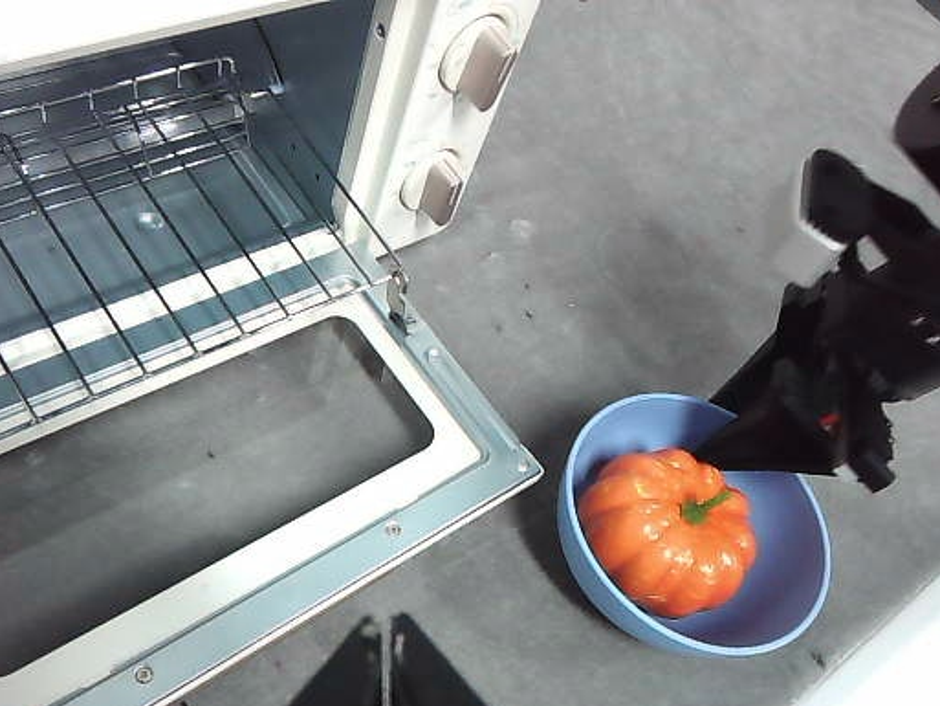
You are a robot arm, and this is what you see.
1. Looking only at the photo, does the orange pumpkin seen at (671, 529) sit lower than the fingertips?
no
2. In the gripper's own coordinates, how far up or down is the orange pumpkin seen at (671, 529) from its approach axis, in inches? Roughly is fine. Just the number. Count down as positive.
4
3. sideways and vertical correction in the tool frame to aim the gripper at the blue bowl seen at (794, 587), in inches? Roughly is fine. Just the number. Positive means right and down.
[8, 5]
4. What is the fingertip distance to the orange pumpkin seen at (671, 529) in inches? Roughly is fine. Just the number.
12
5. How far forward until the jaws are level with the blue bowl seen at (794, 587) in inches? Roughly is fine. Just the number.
10
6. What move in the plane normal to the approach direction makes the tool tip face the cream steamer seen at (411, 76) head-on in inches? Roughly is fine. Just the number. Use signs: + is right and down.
[0, -4]
